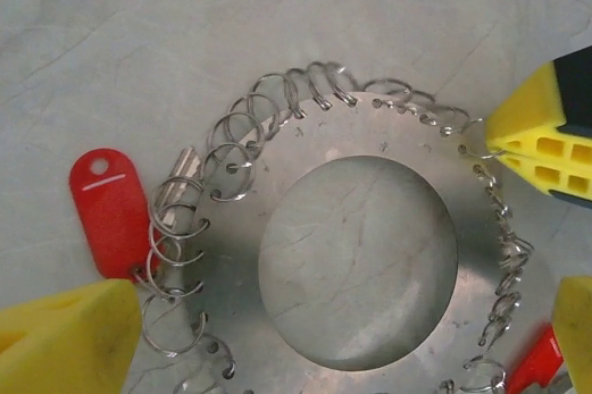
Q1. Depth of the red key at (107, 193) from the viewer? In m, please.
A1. roughly 0.157 meters

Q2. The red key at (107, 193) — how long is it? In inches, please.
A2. roughly 1.8 inches

